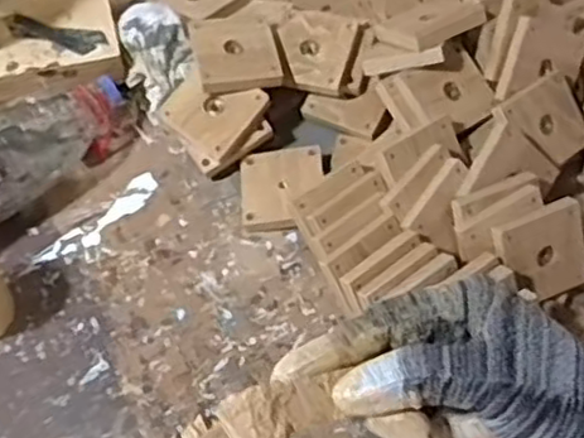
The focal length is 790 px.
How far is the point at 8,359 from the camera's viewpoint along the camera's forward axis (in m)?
0.692

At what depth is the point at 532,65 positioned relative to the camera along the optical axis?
78.8cm

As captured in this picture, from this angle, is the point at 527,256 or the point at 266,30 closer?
the point at 527,256

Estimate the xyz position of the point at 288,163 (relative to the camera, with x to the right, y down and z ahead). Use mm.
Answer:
(-4, -55, 795)

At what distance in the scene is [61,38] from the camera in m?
0.798

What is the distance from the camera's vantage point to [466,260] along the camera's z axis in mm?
698

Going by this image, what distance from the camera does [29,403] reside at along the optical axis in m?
0.674

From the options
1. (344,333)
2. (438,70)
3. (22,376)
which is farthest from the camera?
(438,70)

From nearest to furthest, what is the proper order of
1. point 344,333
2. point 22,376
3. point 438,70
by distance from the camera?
point 344,333, point 22,376, point 438,70

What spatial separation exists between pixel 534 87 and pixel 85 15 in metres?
0.453

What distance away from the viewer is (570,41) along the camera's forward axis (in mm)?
807

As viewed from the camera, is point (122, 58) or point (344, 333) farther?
point (122, 58)

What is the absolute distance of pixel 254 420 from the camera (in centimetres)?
28.8

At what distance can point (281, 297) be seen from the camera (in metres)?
0.736

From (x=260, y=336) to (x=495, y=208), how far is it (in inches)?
9.43

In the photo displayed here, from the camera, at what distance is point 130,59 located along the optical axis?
31.95 inches

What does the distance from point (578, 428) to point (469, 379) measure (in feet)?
0.154

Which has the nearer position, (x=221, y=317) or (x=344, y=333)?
(x=344, y=333)

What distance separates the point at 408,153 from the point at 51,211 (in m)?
0.355

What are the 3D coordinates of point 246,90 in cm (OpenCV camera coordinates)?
(-4.5, -12.8, 79.3)

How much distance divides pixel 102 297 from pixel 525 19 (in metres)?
0.486

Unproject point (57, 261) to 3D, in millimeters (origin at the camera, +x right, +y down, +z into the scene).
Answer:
(-223, 41, 753)

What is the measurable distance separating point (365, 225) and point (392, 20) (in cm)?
24.1
